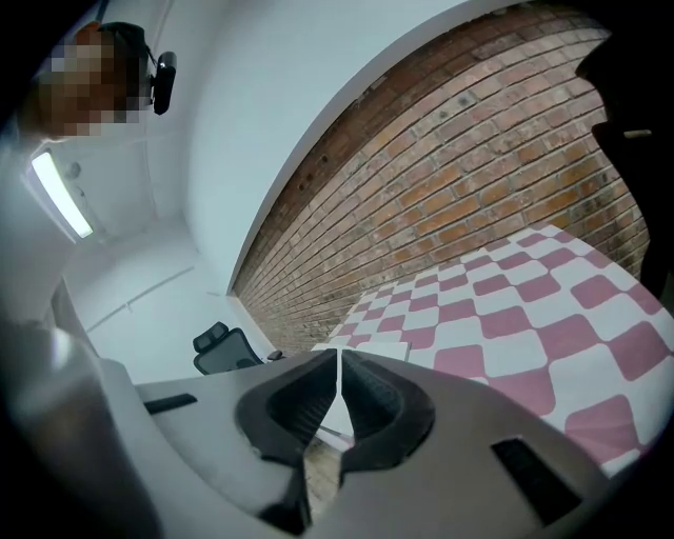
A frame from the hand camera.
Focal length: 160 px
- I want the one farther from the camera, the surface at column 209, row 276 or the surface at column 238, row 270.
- the surface at column 209, row 276
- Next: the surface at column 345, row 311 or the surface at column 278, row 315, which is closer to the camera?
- the surface at column 345, row 311
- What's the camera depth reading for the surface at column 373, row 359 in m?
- 0.083 m
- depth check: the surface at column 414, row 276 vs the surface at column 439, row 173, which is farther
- the surface at column 414, row 276
